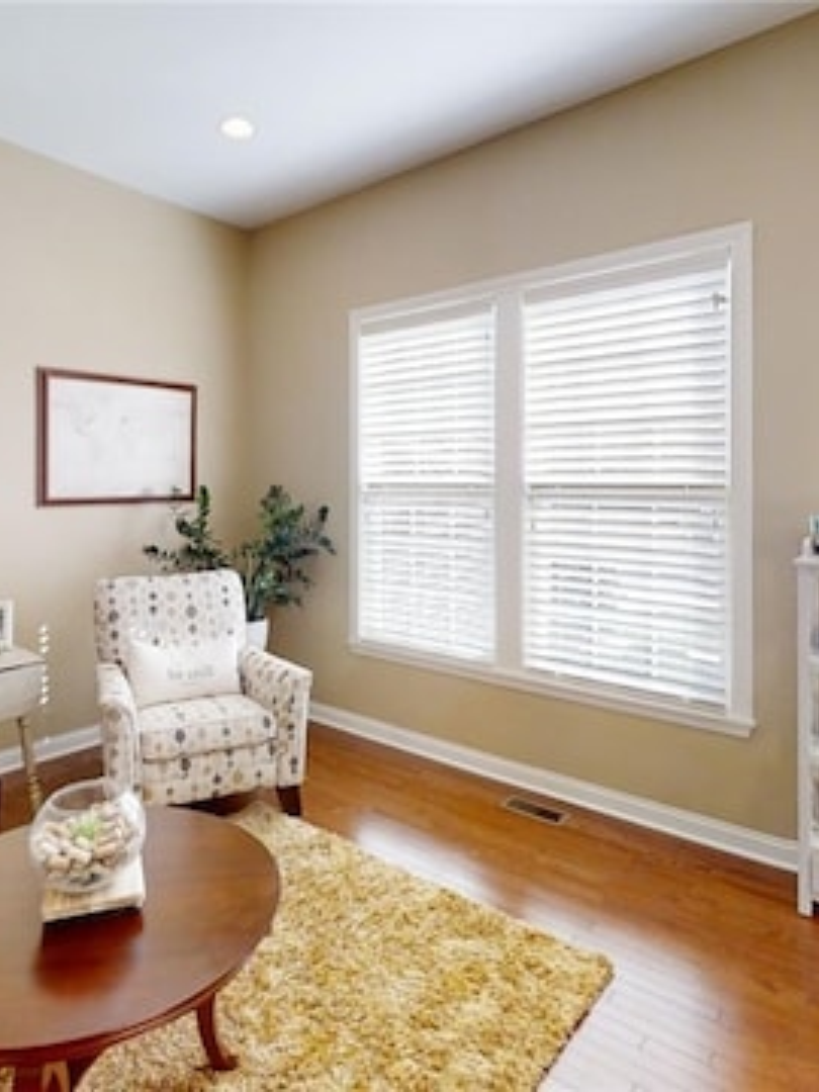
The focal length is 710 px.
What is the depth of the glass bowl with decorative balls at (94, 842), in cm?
151.6
